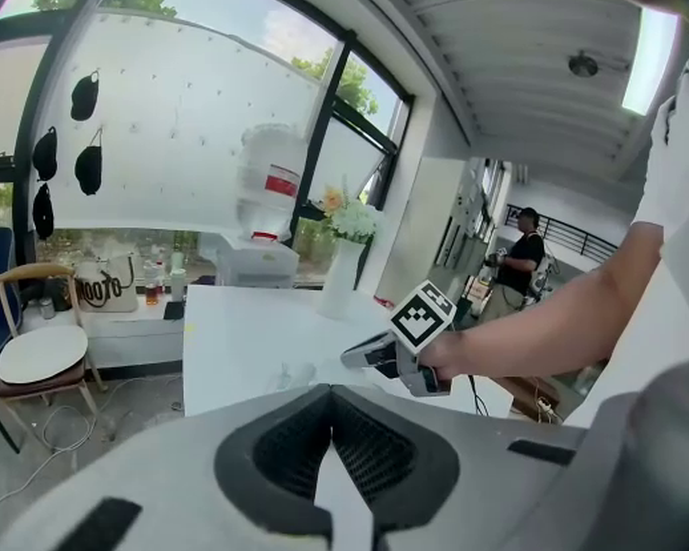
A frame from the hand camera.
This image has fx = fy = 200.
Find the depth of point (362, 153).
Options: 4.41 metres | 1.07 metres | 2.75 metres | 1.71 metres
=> 1.71 metres
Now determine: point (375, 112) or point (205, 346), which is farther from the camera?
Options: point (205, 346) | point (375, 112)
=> point (375, 112)
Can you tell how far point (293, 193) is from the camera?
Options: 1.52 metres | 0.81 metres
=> 0.81 metres
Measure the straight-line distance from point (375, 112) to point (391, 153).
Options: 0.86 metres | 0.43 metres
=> 0.43 metres
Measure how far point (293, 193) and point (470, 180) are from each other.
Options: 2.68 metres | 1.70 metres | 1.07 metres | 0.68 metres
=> 1.70 metres
